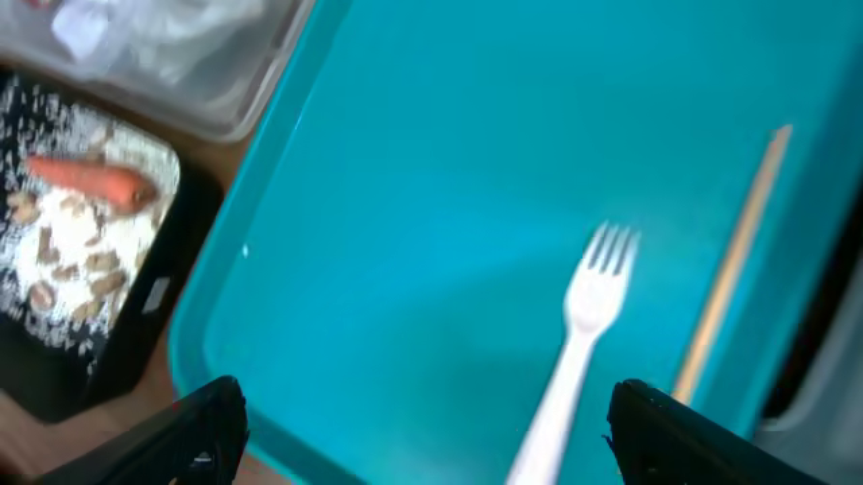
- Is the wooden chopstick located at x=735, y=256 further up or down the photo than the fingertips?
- up
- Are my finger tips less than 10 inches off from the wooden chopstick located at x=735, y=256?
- yes
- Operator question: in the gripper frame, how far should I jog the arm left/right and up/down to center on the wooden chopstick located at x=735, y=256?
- right by 5.8 inches, down by 0.9 inches
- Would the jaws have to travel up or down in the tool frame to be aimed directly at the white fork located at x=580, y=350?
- down
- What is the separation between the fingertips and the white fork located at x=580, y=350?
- 5.7 inches
